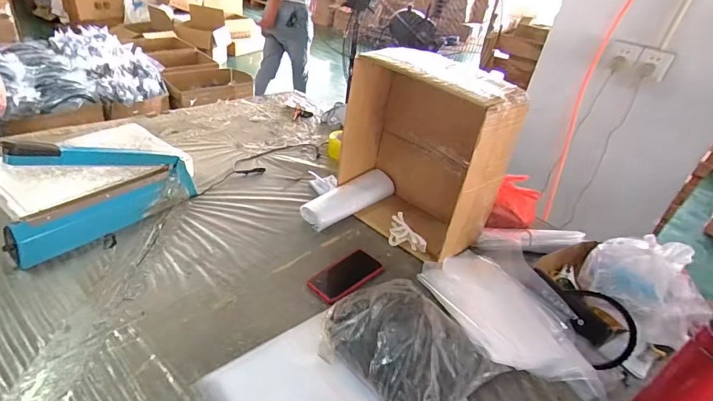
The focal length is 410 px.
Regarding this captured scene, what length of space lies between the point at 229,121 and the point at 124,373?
0.984 metres

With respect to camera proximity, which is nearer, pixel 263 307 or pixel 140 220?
pixel 263 307

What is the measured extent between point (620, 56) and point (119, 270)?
1.612 m

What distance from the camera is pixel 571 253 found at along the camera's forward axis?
0.965 meters

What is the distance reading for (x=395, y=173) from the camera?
1.159 meters

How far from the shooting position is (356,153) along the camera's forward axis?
1070 millimetres

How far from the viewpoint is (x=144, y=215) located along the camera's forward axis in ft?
3.049

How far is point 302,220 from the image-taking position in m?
1.030

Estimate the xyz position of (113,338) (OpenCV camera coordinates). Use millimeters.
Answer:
(-412, 234, 667)

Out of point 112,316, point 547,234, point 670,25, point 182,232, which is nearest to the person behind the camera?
point 112,316

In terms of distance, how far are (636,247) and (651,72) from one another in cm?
82.9

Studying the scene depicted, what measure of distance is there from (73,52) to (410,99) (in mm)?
2224

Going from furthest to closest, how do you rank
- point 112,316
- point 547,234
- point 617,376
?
point 547,234 > point 617,376 > point 112,316

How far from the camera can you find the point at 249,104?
1.593 m

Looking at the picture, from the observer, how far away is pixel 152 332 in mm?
686

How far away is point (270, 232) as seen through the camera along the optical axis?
3.192 feet

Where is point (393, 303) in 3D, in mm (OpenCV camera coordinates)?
(66, 188, 751)

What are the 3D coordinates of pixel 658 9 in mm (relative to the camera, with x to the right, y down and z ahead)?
(936, -596, 1337)

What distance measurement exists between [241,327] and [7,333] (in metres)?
0.379

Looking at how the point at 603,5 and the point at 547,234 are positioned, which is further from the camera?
the point at 603,5

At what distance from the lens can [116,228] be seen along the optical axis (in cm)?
88.0

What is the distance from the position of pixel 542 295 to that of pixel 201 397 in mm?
697
